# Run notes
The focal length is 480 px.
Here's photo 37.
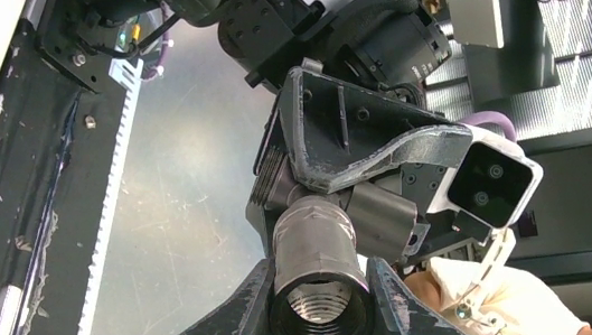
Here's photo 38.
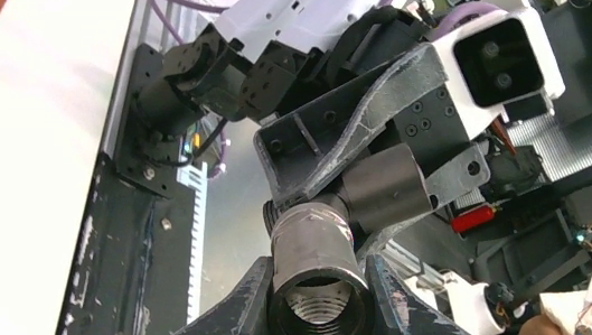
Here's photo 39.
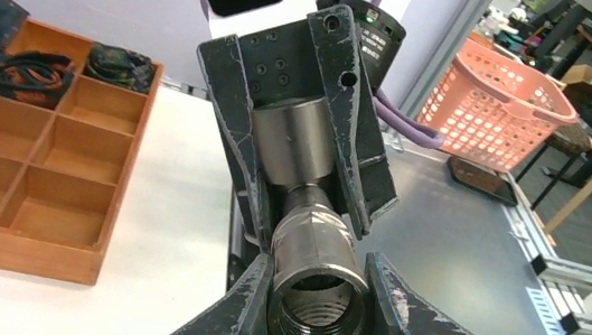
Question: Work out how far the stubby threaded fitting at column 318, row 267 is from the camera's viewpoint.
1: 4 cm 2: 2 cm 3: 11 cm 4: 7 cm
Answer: 3

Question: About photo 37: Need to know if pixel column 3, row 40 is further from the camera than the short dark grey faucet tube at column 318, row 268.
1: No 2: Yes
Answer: 2

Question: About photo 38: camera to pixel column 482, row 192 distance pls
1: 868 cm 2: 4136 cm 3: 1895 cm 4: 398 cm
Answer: 4

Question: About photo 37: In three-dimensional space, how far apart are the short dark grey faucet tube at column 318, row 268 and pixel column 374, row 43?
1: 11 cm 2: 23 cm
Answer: 2

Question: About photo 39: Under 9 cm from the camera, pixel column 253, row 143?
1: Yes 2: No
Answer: 2

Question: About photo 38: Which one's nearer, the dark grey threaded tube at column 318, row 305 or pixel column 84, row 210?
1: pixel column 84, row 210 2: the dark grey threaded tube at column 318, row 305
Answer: 2

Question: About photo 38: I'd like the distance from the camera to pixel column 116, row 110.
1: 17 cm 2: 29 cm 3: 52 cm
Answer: 3

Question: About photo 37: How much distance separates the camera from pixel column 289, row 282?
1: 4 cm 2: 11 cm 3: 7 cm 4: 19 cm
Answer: 2

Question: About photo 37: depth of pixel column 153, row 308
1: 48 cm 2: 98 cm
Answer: 1

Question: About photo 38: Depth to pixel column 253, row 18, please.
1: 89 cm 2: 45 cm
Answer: 2

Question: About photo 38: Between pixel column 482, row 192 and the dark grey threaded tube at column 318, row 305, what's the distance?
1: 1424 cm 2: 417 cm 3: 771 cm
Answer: 2

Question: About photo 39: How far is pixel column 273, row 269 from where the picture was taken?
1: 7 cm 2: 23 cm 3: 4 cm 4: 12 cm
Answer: 4

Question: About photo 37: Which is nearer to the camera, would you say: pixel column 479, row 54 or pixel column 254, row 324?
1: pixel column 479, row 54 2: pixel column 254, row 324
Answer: 2

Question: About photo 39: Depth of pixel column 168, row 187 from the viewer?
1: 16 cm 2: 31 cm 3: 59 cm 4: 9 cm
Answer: 3

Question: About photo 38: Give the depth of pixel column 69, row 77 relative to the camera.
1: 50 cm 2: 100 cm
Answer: 1

